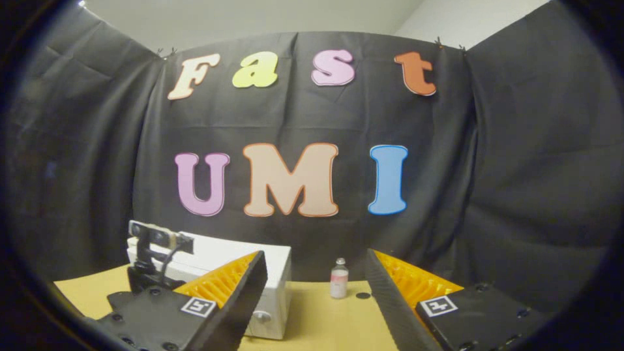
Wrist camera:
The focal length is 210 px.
From this vantage point, how far off is the point at (451, 228)? (in centimetres) A rough figure will do. Write numbers in words.
Seventy-nine centimetres.

How far is the point at (224, 139) away from the point at (327, 308)? (in centimetres) A rough figure will do. Write numbers in words.
Eighty-six centimetres.

Distance from camera to the point at (224, 139): does it exceed 200 centimetres?
No.

I need the actual distance from the point at (451, 228) to the point at (288, 225), not the on-screen one. (in centimetres) A rough figure will do. Write numbers in words.
Seventy-five centimetres.

Is the separation between the point at (327, 308) and the camera under 130 centimetres?
Yes.

